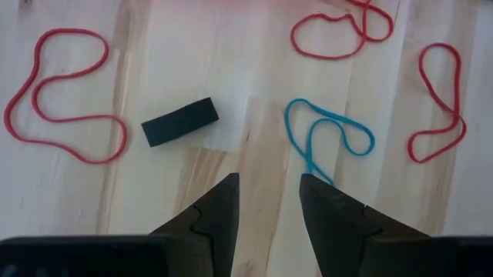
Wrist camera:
The longest side of the black strip is approximately 5.4 cm.
The real-world width of the black strip is close to 1.8 cm.
